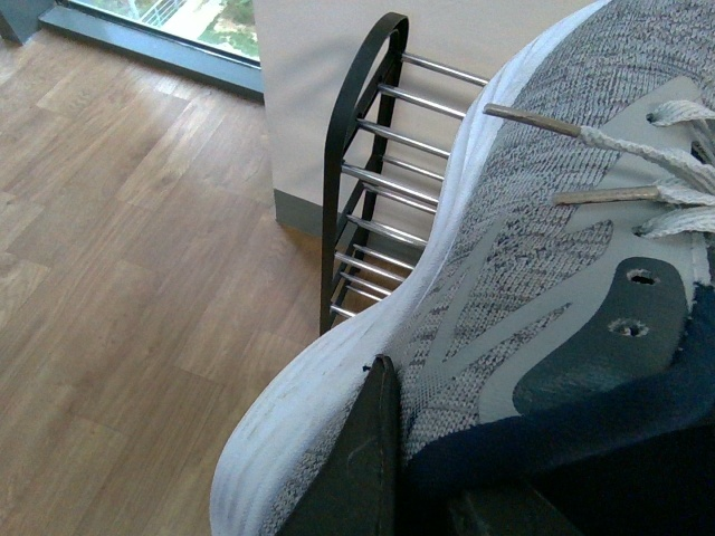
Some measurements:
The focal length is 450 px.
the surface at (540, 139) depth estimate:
11.7 cm
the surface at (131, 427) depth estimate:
73.9 cm
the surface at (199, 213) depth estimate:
96.0 cm
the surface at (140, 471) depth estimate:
70.7 cm
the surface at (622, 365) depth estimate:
6.7 cm
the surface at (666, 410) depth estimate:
6.1 cm
